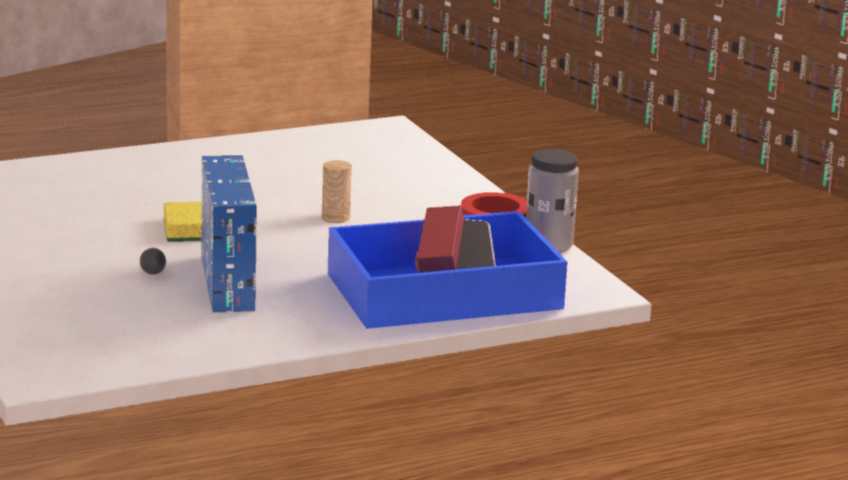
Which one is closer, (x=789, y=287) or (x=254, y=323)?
(x=254, y=323)

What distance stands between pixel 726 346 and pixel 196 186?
6.942 feet

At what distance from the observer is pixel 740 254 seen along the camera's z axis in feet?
19.16

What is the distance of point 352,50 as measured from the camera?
5743mm

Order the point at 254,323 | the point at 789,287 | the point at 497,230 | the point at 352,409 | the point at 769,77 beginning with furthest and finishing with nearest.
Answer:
1. the point at 769,77
2. the point at 789,287
3. the point at 352,409
4. the point at 497,230
5. the point at 254,323

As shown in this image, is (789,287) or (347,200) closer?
(347,200)

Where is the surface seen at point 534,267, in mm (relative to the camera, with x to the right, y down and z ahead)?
(158, 39, 3088)

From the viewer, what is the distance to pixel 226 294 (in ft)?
10.04

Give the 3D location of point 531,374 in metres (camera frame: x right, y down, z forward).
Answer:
(0.254, 0.317, 5.098)

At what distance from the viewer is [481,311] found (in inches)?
121.57

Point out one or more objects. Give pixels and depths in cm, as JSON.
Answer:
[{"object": "ball", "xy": [152, 261], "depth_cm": 316.0}, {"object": "cylinder", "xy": [336, 191], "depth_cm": 337.9}]

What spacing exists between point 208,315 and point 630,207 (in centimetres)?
320.2

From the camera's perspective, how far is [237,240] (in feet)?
9.95

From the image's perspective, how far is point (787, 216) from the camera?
611.5cm

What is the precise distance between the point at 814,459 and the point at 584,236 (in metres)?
1.32

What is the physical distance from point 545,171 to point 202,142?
0.72 m

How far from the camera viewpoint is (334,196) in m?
3.38

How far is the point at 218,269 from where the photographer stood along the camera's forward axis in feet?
9.98
